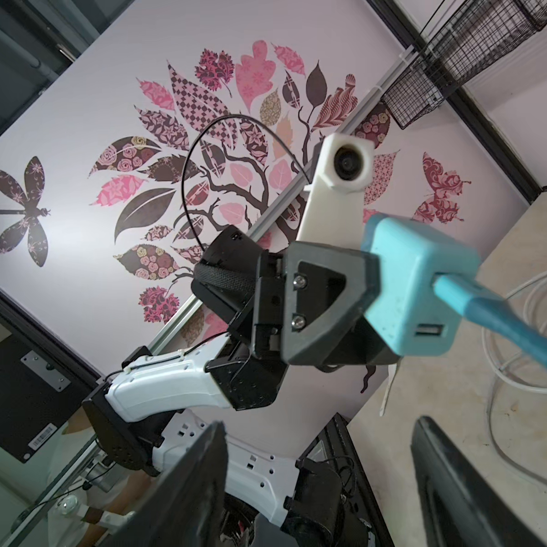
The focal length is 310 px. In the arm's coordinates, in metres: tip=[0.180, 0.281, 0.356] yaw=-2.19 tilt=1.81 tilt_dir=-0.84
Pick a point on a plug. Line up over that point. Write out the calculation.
Plug: pixel (415, 284)
Going straight down, the gripper lands: below the picture
Offset right in the picture ≈ 0.053 m
Offset up in the picture ≈ 0.011 m
Picture right, in the arm's axes = (cos(yaw), sin(yaw)) = (cos(-2.19), sin(-2.19)) = (-0.580, -0.814)
Picture up, in the arm's axes = (-sin(yaw), cos(yaw)) = (0.814, -0.580)
Move = offset right × picture right + offset up × picture up = 0.053 × (-0.580, -0.814) + 0.011 × (0.814, -0.580) = (-0.022, -0.050) m
New position = tip + move = (0.180, 0.281) + (-0.022, -0.050) = (0.158, 0.231) m
Distance to move = √((-0.022)² + (-0.050)²) = 0.055 m
Already lined up (within 0.02 m)? 0.055 ≥ 0.02, so no
